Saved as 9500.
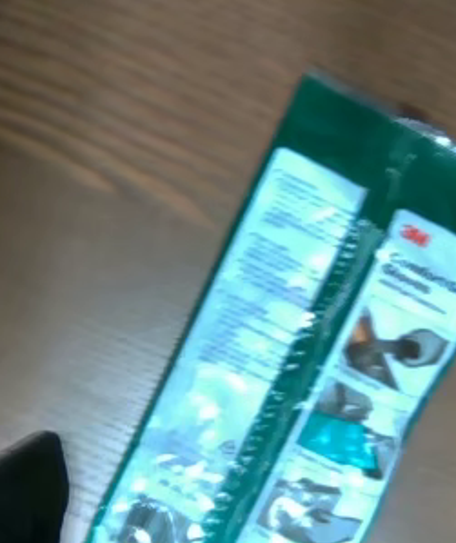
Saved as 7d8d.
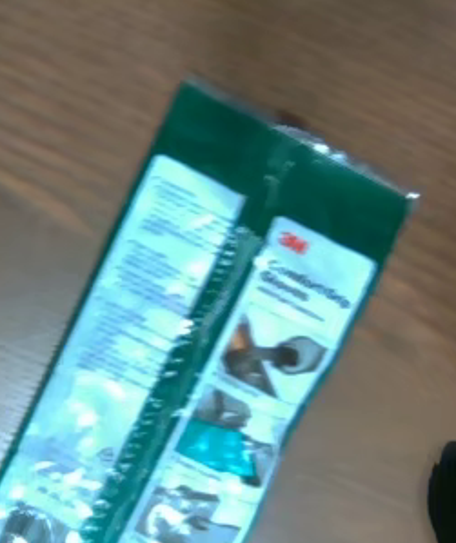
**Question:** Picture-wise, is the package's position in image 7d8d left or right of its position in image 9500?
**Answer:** Left

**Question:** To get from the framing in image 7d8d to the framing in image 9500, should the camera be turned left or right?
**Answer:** Left

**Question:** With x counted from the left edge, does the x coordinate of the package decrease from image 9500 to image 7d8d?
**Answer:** Yes

